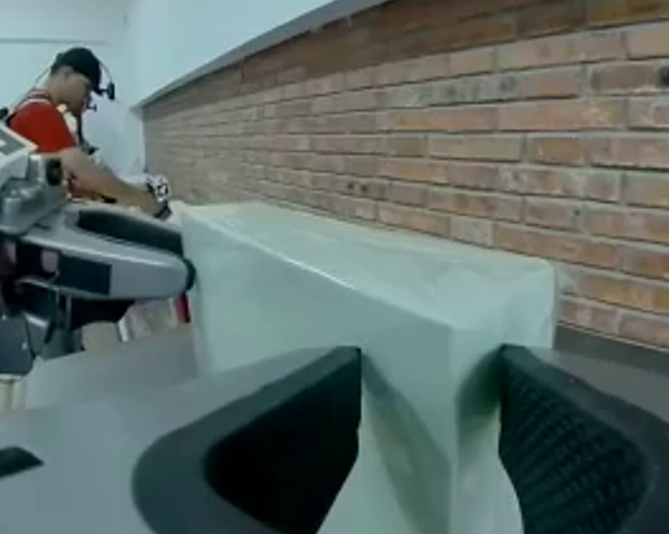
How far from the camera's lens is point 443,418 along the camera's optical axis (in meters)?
0.102

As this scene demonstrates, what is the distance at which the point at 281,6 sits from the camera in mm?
932

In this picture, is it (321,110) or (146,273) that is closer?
(146,273)

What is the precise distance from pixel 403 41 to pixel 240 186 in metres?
1.166

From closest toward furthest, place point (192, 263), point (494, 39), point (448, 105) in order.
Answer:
point (192, 263) → point (494, 39) → point (448, 105)

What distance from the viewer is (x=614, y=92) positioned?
44.8 centimetres

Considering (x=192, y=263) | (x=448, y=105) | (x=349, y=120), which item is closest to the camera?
(x=192, y=263)

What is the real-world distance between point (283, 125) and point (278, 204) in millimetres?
305

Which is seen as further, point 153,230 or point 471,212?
point 471,212

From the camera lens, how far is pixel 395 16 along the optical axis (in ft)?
2.539

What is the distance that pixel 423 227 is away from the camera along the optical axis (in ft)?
2.909

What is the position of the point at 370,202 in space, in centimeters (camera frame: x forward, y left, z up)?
(102.6, -9.2, 17.1)

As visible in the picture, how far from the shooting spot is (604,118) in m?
0.477

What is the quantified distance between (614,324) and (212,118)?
199.6 cm

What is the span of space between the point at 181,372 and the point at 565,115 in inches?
30.99

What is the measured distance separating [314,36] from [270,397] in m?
1.220

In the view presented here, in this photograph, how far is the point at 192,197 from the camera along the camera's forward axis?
2.526 metres

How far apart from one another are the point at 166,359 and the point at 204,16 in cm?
144.4

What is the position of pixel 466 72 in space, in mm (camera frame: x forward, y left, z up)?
(664, -256, 385)

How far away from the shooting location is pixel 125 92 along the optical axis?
3521 mm

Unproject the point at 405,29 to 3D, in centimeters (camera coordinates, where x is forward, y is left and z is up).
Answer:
(75.9, -14.5, 54.3)

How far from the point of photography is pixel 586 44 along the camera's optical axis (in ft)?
1.495
